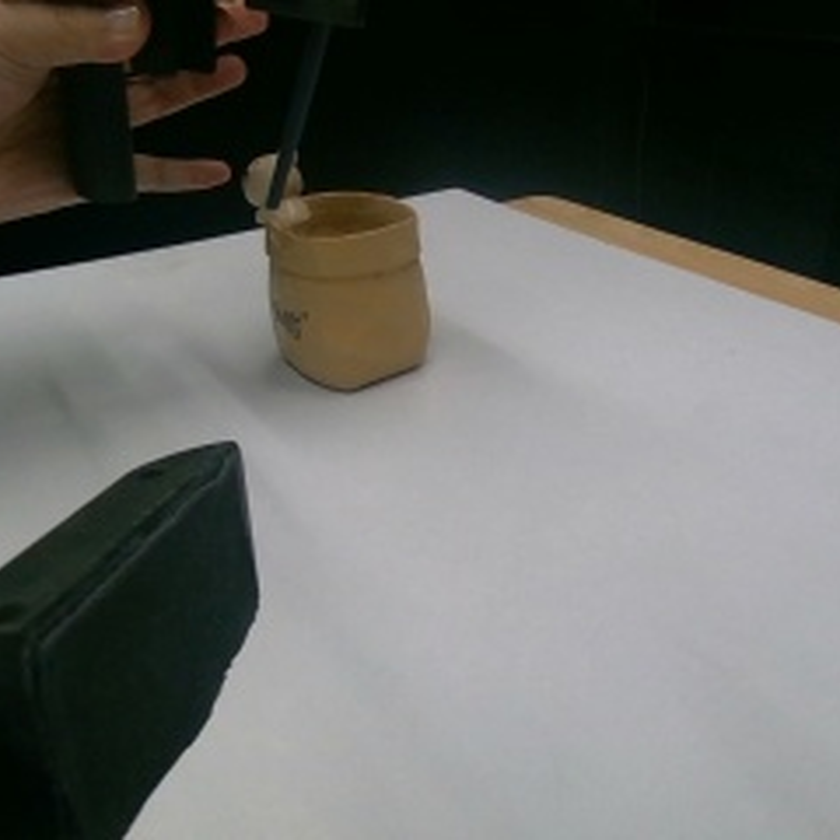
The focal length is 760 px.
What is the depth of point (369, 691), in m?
0.22
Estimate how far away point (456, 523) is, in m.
0.29
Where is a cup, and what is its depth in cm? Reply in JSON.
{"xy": [351, 309], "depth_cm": 35.1}
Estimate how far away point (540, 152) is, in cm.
115.6
